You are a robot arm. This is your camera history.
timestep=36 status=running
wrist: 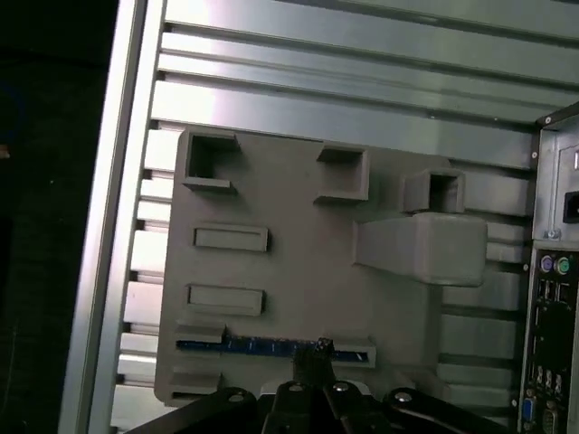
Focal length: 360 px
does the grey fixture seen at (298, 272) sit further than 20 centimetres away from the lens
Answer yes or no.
yes
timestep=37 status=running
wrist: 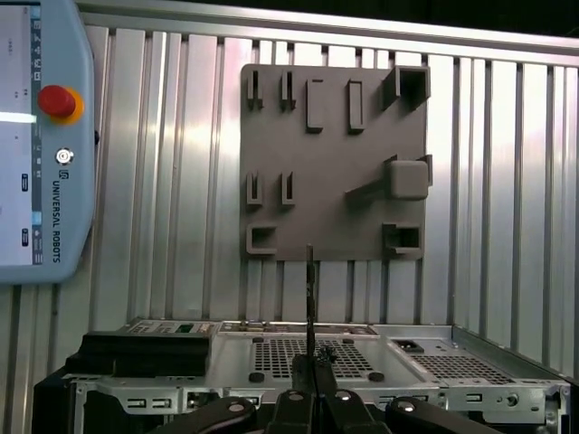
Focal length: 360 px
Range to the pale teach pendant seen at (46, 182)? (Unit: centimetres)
34.4
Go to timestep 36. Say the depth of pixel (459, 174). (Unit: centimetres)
24.7
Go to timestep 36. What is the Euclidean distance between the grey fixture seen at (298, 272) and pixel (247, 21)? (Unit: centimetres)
20.6
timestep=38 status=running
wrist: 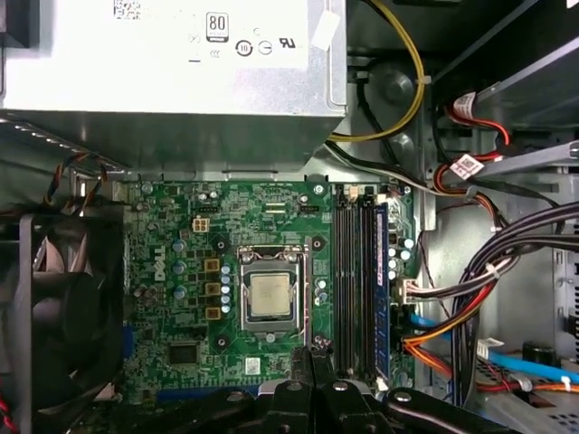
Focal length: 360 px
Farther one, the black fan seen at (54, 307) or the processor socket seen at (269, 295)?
processor socket
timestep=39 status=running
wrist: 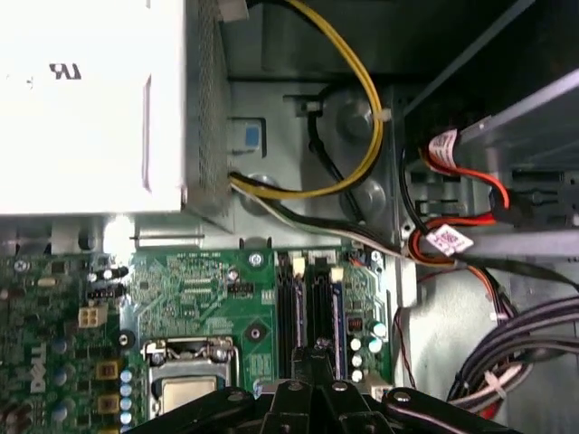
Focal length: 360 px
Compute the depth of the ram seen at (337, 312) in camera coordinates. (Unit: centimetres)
19.6
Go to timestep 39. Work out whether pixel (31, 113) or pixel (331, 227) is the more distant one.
pixel (331, 227)
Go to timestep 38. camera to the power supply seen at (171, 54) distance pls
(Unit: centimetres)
13.7
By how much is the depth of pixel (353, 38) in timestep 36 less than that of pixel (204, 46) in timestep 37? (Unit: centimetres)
10.6
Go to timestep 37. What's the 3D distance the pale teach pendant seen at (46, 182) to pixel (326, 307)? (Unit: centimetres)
31.2
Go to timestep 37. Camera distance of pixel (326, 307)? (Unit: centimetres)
39.8
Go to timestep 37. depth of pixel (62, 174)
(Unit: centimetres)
34.5
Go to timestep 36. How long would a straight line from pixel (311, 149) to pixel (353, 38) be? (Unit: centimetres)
10.1
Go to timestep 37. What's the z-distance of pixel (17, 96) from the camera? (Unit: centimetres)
34.8
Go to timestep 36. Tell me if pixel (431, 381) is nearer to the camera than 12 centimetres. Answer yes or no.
no
